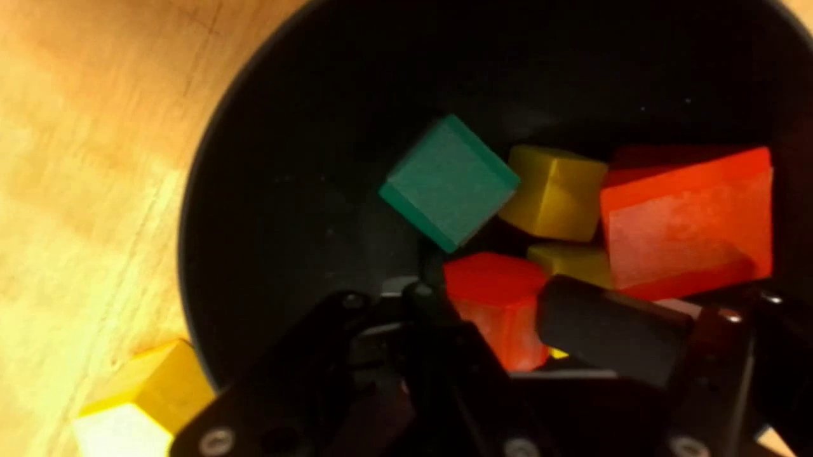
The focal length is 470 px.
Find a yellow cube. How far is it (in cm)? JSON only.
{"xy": [551, 208], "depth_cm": 15.4}
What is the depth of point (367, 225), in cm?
17.5
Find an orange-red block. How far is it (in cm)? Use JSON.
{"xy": [684, 205], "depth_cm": 13.2}
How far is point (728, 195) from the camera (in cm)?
13.0
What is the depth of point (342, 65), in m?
0.13
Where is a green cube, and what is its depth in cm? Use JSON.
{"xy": [450, 186], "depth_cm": 15.0}
